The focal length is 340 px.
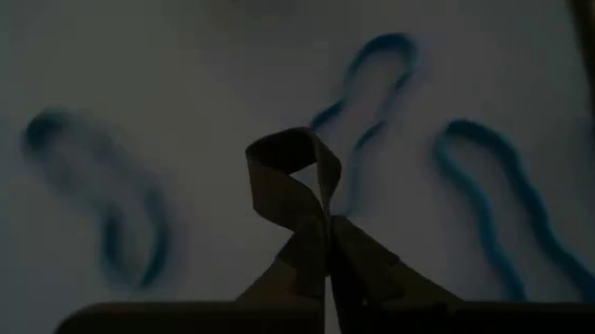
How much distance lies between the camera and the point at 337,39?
0.913ft

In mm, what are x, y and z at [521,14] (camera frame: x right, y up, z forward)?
(181, 123, 274)

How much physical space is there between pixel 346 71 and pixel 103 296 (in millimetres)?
230

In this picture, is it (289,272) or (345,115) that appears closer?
(289,272)

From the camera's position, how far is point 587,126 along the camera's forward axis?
231 millimetres

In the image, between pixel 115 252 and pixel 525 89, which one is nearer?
pixel 115 252

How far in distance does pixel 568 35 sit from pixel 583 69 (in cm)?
3.4

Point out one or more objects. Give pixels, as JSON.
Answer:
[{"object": "tan rubber band", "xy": [293, 170]}]

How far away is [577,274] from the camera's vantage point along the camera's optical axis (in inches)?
7.42

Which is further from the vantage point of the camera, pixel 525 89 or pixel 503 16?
pixel 503 16

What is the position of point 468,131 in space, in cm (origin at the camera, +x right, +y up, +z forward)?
(11.6, 2.4, 23.1)

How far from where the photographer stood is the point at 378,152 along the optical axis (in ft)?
0.77

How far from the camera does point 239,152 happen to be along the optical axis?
24.5 centimetres

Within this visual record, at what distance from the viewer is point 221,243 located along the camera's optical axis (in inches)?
8.64

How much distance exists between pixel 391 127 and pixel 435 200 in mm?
59

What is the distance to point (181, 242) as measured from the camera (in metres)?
0.22

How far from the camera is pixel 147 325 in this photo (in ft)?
0.11

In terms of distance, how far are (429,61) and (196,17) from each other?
0.20 m
